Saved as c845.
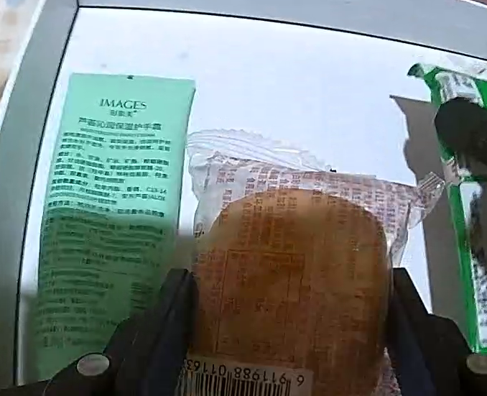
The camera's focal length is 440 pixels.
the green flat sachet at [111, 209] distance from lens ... 132 mm
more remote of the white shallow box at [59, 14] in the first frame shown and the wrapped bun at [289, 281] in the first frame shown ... the white shallow box
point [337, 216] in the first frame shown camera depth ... 115 mm
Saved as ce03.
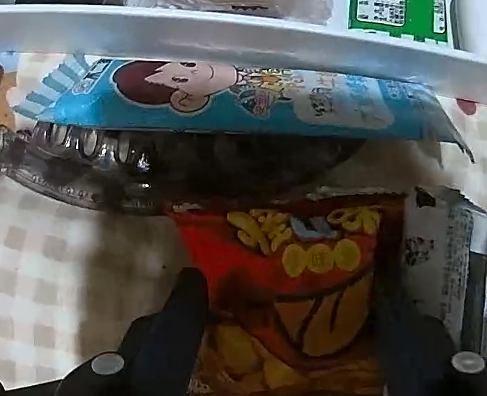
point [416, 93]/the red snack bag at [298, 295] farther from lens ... point [416, 93]
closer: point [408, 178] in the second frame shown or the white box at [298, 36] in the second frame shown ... the white box at [298, 36] in the second frame shown
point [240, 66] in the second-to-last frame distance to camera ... 184 mm
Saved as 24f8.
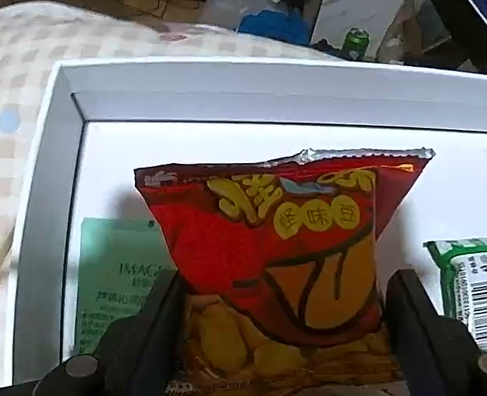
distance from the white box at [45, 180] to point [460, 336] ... 124 mm
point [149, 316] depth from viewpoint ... 94 mm
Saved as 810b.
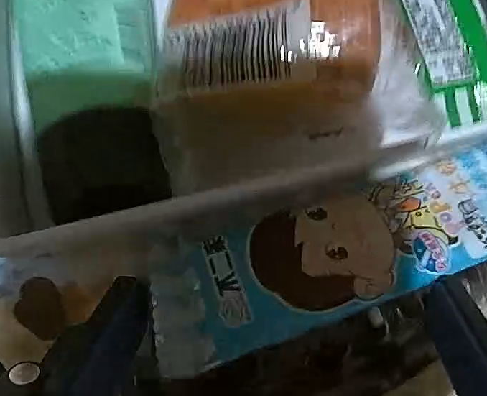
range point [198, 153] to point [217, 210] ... 13 mm
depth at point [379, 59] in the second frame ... 126 mm
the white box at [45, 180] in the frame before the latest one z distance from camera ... 131 mm
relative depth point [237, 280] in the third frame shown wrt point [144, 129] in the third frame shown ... -63 mm
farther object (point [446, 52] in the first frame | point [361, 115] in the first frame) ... point [446, 52] in the first frame
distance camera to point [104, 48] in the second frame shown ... 140 mm
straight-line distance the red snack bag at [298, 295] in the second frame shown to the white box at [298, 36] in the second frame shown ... 71 mm
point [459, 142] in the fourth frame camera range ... 104 mm
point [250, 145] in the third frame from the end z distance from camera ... 133 mm
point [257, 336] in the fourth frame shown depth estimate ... 100 mm
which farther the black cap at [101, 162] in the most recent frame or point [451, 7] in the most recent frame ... point [451, 7] in the most recent frame
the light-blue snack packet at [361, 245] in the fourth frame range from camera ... 102 mm
